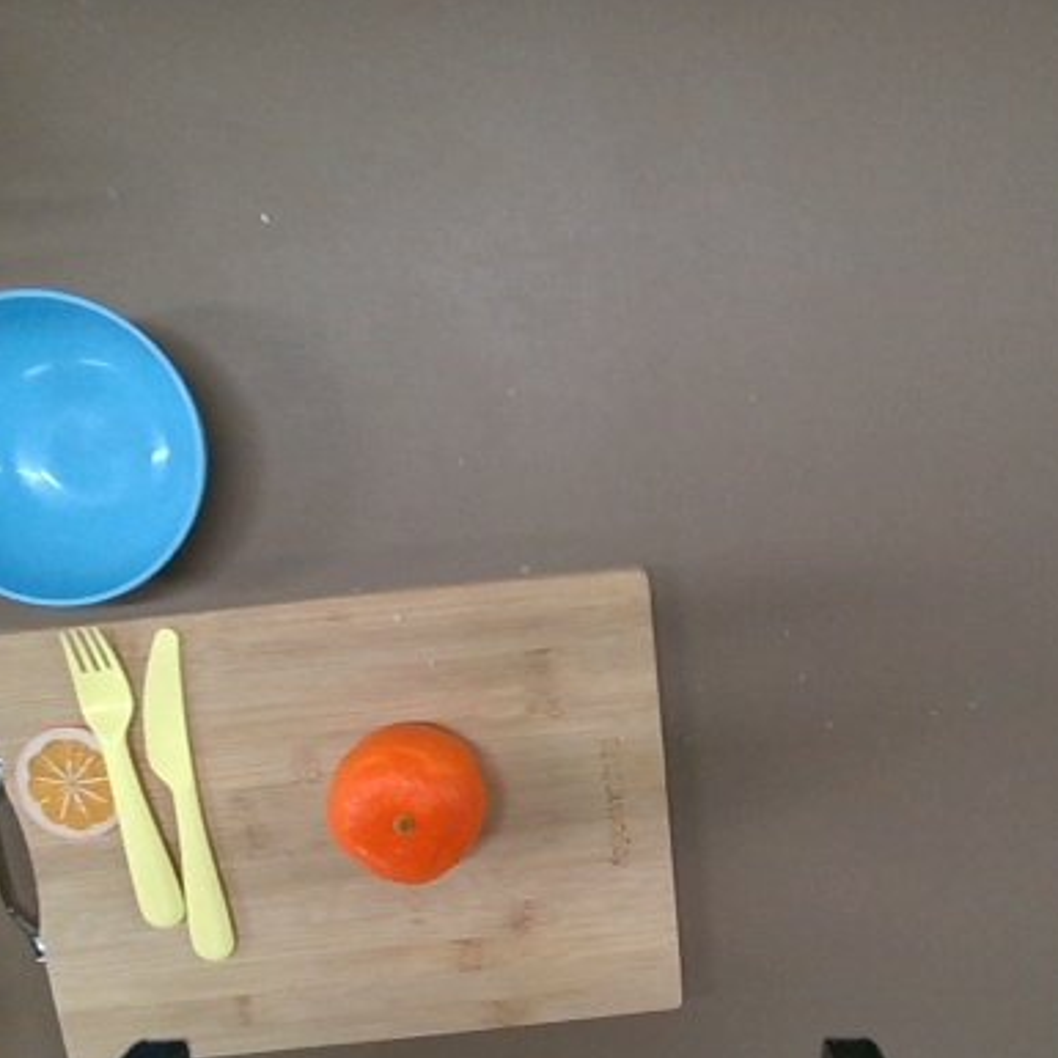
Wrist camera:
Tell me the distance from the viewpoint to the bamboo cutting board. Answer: 54.9 cm
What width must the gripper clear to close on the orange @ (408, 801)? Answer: 7.2 cm
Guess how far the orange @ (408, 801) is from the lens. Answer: 47.3 cm
